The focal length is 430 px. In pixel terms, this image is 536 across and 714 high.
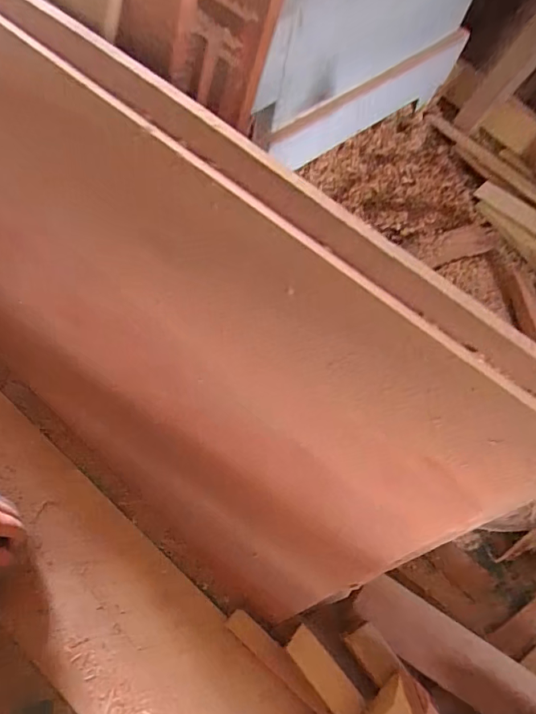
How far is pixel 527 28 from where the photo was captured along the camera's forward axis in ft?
3.546

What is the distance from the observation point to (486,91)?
1134 mm

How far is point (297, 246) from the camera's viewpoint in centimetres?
35.7

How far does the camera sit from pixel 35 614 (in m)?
0.516

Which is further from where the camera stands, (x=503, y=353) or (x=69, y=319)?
(x=69, y=319)

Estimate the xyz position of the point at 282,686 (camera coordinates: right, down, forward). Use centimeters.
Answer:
(2.1, 45.4, 53.6)

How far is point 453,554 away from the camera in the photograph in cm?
66.1

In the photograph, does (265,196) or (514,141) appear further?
(514,141)

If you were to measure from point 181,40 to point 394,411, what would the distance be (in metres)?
0.438

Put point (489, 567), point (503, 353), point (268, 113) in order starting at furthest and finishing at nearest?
1. point (268, 113)
2. point (489, 567)
3. point (503, 353)

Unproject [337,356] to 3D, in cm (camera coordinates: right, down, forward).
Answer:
(5.4, 0.5, 38.4)

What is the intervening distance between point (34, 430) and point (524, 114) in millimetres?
1201

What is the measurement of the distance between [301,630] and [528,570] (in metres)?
0.368

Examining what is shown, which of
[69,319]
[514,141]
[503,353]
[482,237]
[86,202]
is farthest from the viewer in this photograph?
[514,141]

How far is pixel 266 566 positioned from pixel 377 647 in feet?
0.564

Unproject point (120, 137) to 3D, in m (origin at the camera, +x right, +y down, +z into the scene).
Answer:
(-0.142, -0.197, 0.421)

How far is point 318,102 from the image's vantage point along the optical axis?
87.5 cm

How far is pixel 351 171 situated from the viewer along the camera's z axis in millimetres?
1031

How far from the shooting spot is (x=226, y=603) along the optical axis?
57.0 centimetres

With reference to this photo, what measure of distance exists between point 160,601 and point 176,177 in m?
0.544

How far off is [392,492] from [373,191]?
0.769 meters

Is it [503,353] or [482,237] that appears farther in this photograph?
[482,237]

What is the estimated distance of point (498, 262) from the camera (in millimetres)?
1000
